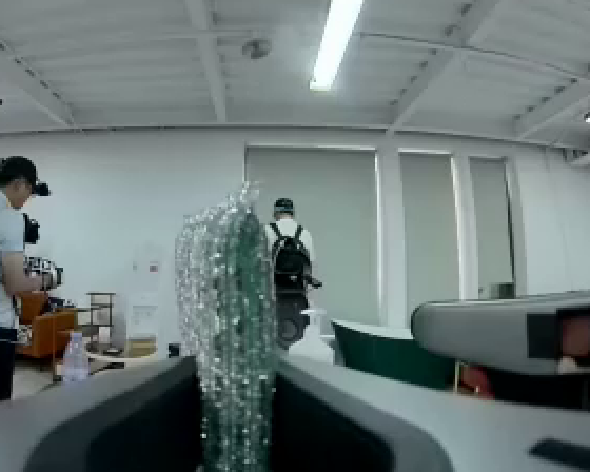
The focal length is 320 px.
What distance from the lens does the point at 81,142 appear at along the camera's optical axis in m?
2.959

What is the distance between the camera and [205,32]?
1.784 metres

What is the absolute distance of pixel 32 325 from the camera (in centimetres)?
214.3

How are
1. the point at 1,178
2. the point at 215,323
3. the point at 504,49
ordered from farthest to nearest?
the point at 504,49 > the point at 1,178 > the point at 215,323

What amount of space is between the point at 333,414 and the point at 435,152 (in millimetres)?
4188

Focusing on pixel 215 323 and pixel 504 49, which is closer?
pixel 215 323

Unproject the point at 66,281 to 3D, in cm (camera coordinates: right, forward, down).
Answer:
(-237.5, 279.0, 54.2)

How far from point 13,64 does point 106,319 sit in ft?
8.502

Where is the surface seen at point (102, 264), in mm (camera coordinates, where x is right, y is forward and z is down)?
(-1980, 2897, 339)

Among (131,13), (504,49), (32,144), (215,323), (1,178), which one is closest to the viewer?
(215,323)

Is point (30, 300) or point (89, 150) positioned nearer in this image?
point (30, 300)

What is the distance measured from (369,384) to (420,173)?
397.5 cm

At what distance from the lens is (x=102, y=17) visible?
1.625 meters

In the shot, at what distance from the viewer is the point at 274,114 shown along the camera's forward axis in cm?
327.9

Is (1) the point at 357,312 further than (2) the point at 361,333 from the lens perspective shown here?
Yes

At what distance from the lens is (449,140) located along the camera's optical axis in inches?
149.23

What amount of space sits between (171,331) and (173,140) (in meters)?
2.065

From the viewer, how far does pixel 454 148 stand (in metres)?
3.786

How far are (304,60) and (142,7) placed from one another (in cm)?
137.7

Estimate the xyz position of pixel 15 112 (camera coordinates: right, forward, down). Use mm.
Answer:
(-3222, 2611, -1410)

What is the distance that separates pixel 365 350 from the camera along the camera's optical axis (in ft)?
8.941

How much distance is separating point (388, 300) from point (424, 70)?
2.315 meters

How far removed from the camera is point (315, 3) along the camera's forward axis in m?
1.798
